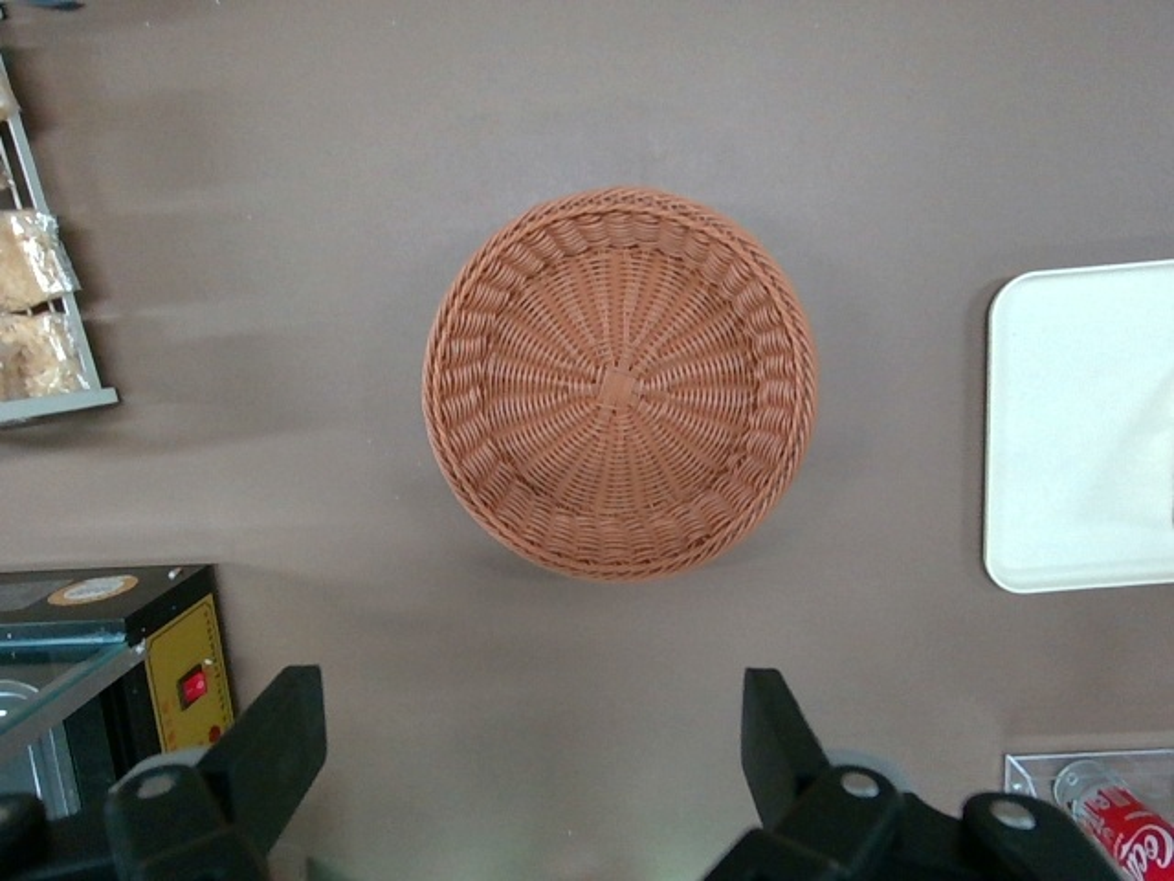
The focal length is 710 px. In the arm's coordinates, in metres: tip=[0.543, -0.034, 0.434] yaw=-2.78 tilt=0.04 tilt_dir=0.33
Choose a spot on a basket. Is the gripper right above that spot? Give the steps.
Basket: at (619, 384)
Spot straight below the gripper: (595, 429)
Gap right in the image ≈ 0.019 m
Gap up in the image ≈ 0.037 m
Image right, in the arm's axes = (cos(yaw), sin(yaw)) = (cos(-2.78), sin(-2.78)) = (-0.935, -0.354)
Image up, in the arm's axes = (-sin(yaw), cos(yaw)) = (0.354, -0.935)
Move = gap right × image right + gap up × image up = 0.019 × (-0.935, -0.354) + 0.037 × (0.354, -0.935) = (-0.005, -0.041) m
Goal = tip + move = (0.543, -0.034) + (-0.005, -0.041) = (0.538, -0.075) m
Distance to move = √((-0.005)² + (-0.041)²) = 0.041 m
Lined up (within 0.02 m)? 0.041 ≥ 0.02, so no
